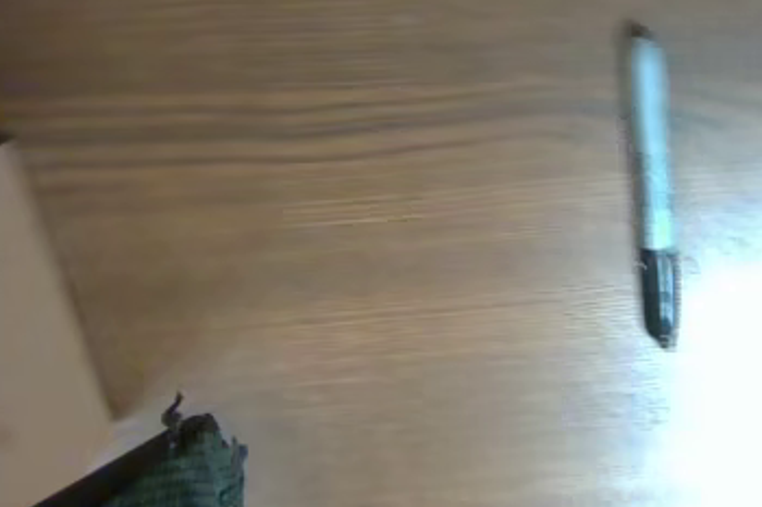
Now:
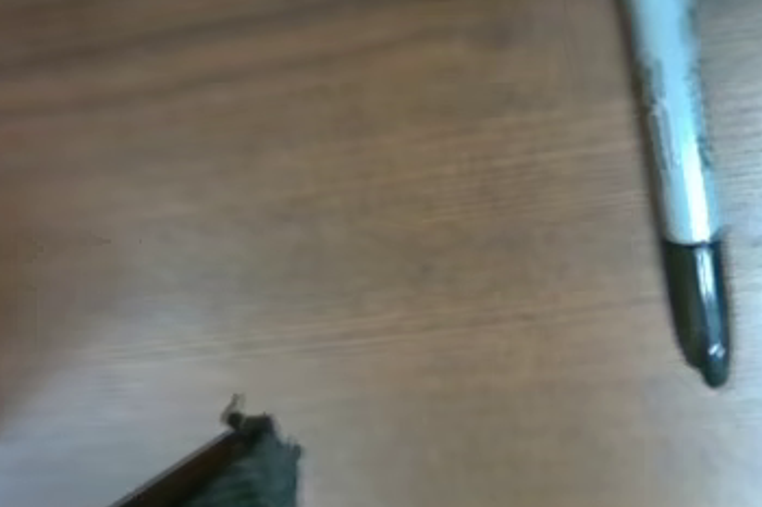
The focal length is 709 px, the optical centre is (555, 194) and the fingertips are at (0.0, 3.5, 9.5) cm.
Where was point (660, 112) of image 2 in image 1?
[647, 179]
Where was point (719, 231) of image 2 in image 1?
[671, 246]
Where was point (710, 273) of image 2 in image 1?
[666, 270]
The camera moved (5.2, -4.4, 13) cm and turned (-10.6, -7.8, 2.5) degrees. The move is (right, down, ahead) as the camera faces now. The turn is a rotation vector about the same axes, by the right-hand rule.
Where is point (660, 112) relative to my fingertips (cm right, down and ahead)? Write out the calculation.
Same point in image 1: (647, 179)
Lens distortion: small
With the camera's turn undone = (647, 179) rotated by (10.6, 7.8, -2.5) degrees = (747, 37)
Shift in x = 747 - 660 = 87 px
Pixels from centre = 747 - 555 = 192 px
Depth = (focal length * move right - pixels from centre * move ahead) / shift = (709 * 5.2 - 192 * 13) / 87 = (3686.8 - 2496) / 87 = 1190.8 / 87 = 13.7 cm
Right of the camera = (x - centre x) * depth / focal length = (660 - 555) * 13.7 / 709 = 2.0 cm
Down from the camera = (y - centre y) * depth / focal length = (112 - 194) * 13.7 / 709 = -1.6 cm
Offset = (right, down, depth) - fingertips = (2.0, -1.6, 13.7) - (0.0, 3.5, 9.5) = (2.0, -5.1, 4.2) cm
Between the fingers? no
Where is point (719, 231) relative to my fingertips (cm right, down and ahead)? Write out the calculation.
Same point in image 1: (671, 246)
Lens distortion: small
With the camera's turn undone = (671, 246) rotated by (10.6, 7.8, -2.5) degrees = (773, 106)
Shift in y = 106 - 231 = -125 px
Pixels from centre = 106 - 194 = -88 px
Depth = (focal length * move down - pixels from centre * move ahead) / shift = (709 * (-4.4) - (-88) * 13) / (-125) = (-3119.6 - (-1144)) / (-125) = -1975.6 / (-125) = 15.8 cm
Right of the camera = (x - centre x) * depth / focal length = (719 - 555) * 15.8 / 709 = 3.7 cm
Down from the camera = (y - centre y) * depth / focal length = (231 - 194) * 15.8 / 709 = 0.8 cm
Offset = (right, down, depth) - fingertips = (3.7, 0.8, 15.8) - (0.0, 3.5, 9.5) = (3.7, -2.7, 6.3) cm
Between the fingers? no
